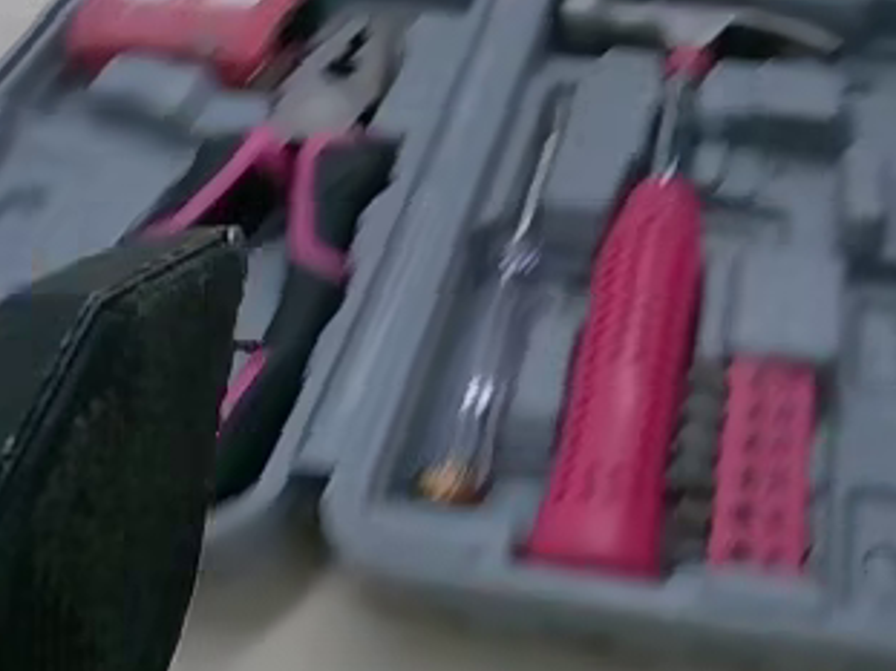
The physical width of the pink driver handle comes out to 0.022 m.
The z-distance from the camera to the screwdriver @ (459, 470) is 0.208 m.
